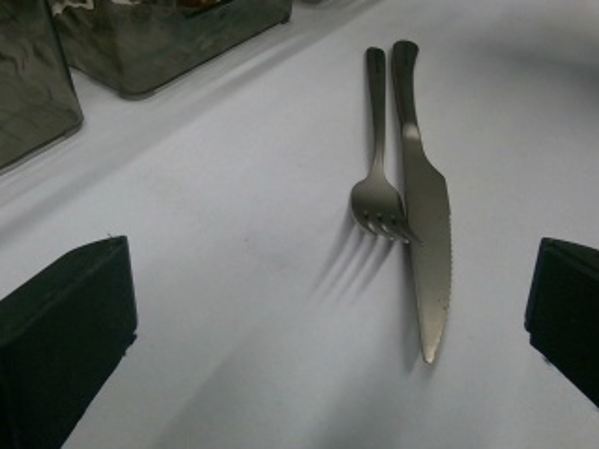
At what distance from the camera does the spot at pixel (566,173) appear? ~21.9 cm
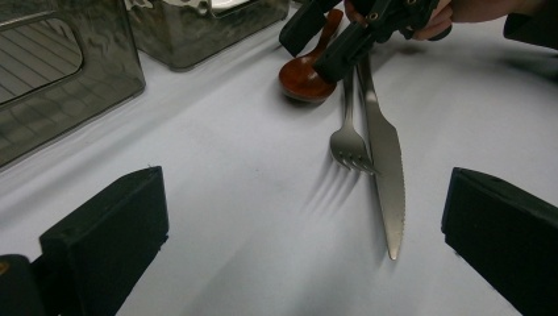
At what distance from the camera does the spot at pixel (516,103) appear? ~24.4 cm
